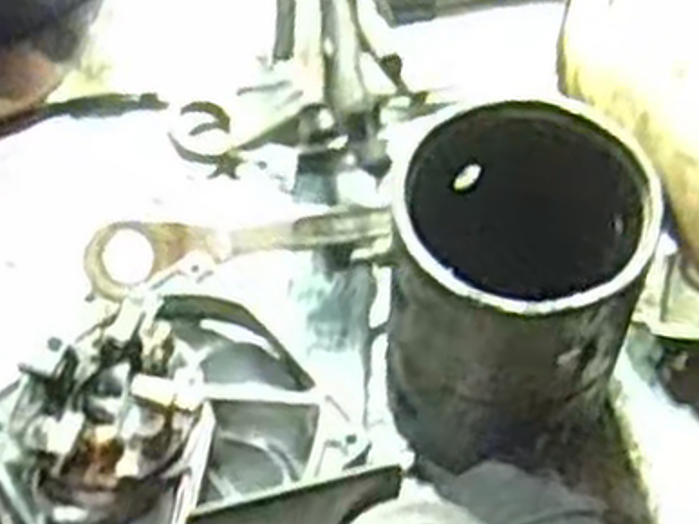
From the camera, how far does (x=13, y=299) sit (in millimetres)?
578

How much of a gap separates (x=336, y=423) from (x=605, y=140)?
147 millimetres

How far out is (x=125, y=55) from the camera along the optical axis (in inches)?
25.58

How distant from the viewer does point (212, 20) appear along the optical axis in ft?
2.220

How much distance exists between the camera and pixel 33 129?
62.2 centimetres

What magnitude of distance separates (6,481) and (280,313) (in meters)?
0.128

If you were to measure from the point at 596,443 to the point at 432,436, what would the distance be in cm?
7.6

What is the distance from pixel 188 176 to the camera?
607 millimetres

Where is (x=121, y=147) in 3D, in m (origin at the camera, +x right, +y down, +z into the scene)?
(-0.107, -0.054, 0.614)

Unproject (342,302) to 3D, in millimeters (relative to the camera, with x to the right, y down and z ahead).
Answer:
(-3, 17, 556)

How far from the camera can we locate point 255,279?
0.557 meters

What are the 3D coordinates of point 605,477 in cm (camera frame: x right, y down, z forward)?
(10.3, 8.6, 52.9)

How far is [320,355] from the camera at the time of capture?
54.1cm

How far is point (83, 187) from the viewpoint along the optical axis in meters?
0.602

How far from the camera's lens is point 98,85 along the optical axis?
2.081 ft
